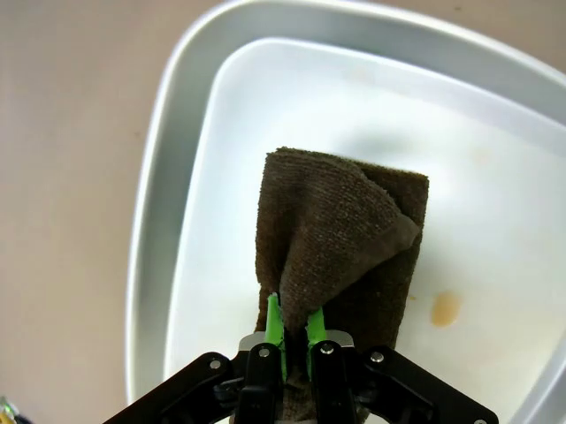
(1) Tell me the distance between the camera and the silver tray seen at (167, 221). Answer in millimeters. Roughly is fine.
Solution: 165 millimetres from the camera.
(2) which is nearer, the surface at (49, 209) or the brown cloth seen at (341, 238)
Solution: the brown cloth seen at (341, 238)
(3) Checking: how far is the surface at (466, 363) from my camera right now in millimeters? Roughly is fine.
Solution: Its depth is about 154 millimetres.
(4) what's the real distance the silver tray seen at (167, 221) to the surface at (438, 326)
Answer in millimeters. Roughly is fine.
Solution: roughly 157 millimetres
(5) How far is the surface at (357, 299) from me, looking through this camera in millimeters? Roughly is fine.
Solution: I'd estimate 143 millimetres.
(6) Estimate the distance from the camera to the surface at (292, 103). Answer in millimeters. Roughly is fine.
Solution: Looks like 155 millimetres.
